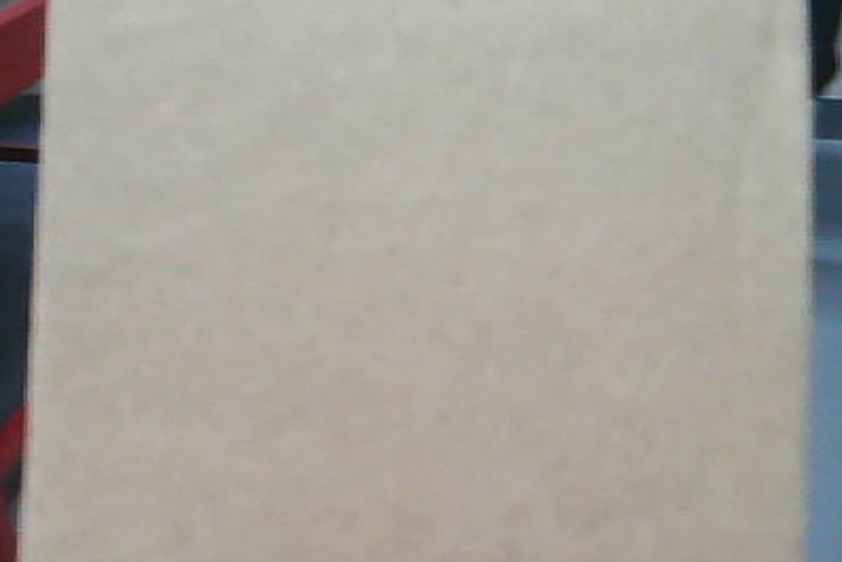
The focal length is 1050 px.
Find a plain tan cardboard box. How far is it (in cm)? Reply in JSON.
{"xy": [411, 439], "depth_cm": 6.9}
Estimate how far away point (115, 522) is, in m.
0.069
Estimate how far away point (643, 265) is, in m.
0.069
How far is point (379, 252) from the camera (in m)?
0.069
